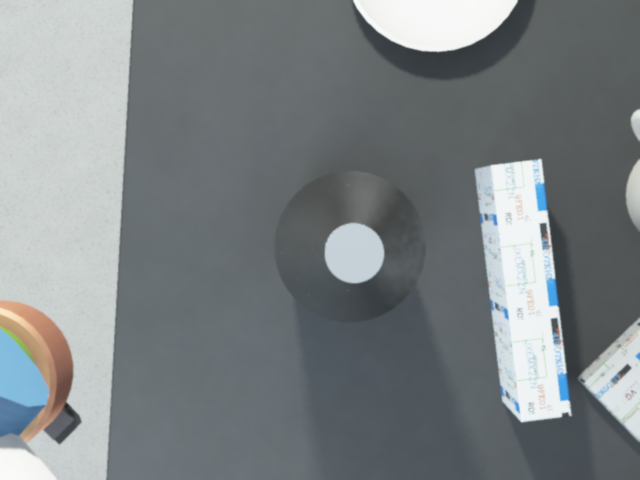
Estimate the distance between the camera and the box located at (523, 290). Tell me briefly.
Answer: Somewhere near 782 mm.
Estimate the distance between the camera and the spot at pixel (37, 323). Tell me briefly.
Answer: Somewhere near 562 mm.
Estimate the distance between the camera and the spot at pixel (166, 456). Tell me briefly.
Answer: Somewhere near 869 mm.
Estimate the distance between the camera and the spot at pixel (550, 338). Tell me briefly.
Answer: Somewhere near 783 mm.
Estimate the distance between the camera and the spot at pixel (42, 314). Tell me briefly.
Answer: Somewhere near 596 mm.
